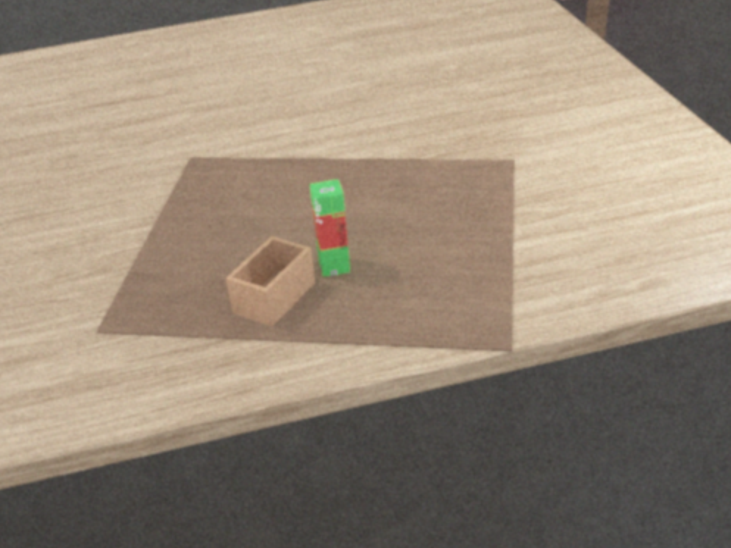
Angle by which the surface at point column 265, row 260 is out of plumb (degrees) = 0
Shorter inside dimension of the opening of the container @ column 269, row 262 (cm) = 4.0
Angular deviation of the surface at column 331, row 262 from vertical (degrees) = 0
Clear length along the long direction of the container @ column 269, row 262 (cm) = 7.0
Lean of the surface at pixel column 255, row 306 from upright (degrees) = 0
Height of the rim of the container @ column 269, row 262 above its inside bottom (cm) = 4.0
